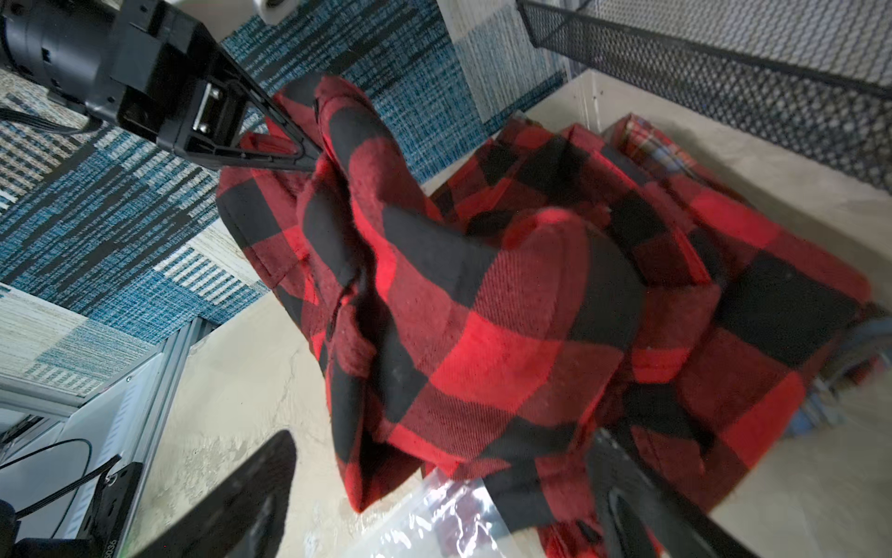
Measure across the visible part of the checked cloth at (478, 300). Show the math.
Physical size: about 28.3 cm
Opposite edges: (293, 172), (738, 480)
Apparent size = sqrt((738 - 293)^2 + (480 - 172)^2) = 541 px
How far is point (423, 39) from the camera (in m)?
0.393
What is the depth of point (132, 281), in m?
0.485
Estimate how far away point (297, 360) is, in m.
0.367
